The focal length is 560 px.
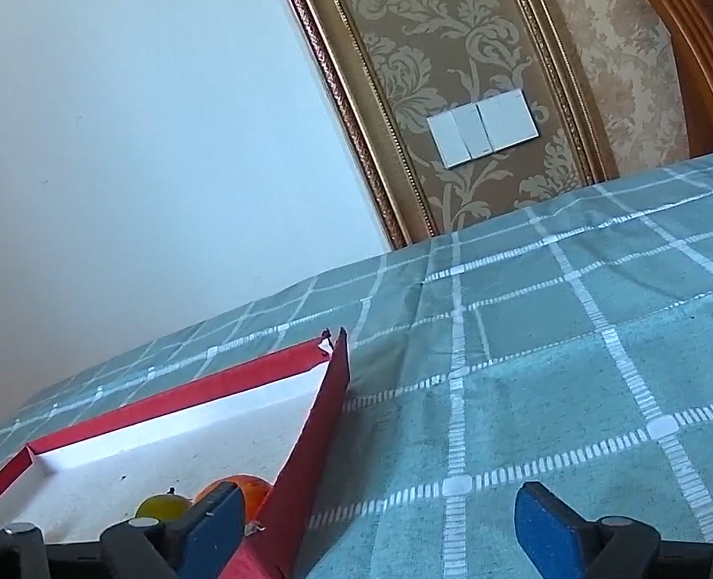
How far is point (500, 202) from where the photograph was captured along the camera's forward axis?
926mm

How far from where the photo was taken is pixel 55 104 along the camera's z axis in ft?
2.96

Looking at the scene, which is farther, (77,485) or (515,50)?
(515,50)

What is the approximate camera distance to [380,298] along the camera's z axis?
529 mm

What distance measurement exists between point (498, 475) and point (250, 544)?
0.347 feet

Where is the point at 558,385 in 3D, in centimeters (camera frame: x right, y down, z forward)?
(10.1, 4.7, 26.8)

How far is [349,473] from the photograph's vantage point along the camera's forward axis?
0.888 ft

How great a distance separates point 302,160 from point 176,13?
0.36 m

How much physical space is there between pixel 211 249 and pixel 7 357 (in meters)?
0.48

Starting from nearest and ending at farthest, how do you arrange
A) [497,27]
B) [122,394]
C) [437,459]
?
[437,459], [122,394], [497,27]

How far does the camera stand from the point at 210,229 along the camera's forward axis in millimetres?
975

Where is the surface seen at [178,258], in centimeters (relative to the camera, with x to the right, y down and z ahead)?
(-31.8, -5.9, 97.8)

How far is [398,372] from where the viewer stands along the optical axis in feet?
1.19

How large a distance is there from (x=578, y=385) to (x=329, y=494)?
0.13 metres

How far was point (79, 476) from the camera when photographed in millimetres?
402

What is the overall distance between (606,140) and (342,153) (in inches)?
19.36

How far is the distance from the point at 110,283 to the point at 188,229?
0.18 m

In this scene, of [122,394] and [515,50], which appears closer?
[122,394]

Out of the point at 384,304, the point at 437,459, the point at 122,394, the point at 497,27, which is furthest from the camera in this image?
the point at 497,27

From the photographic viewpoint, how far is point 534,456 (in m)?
0.23

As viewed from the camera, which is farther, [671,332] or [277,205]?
[277,205]

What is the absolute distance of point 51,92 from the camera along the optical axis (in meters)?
0.90

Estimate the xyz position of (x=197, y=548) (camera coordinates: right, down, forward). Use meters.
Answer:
(-0.032, 0.050, 0.101)
